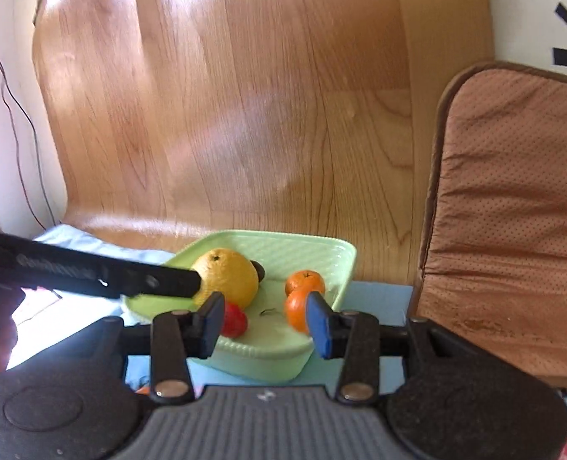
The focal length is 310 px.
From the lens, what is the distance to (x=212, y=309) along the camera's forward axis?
0.110 metres

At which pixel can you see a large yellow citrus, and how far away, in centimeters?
[230,277], 26.8 centimeters

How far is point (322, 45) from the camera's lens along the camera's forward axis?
26.3cm

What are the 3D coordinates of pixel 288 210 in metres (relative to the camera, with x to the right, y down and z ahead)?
(0.006, -0.024, 0.387)

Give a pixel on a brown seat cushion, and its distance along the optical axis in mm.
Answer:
(524, 224), 255 mm

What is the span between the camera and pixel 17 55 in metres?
0.461

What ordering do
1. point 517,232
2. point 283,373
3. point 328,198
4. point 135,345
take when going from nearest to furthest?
point 135,345 < point 283,373 < point 517,232 < point 328,198

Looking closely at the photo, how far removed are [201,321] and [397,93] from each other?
27.3 centimetres

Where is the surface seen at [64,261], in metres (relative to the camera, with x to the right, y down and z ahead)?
(-0.096, 0.014, 0.113)

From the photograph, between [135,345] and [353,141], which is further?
[353,141]

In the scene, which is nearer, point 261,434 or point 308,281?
point 261,434

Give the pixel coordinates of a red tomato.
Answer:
[235, 321]

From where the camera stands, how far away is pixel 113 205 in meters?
0.522

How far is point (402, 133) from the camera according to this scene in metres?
0.291

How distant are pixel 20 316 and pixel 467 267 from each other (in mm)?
533

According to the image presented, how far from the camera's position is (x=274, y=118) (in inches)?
12.96

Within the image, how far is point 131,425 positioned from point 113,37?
50.5 cm

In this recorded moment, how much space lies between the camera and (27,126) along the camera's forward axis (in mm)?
543

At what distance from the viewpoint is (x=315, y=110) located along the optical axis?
1.010 ft

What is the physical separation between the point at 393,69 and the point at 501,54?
0.117 meters

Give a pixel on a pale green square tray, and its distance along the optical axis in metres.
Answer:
(331, 249), 0.315 metres
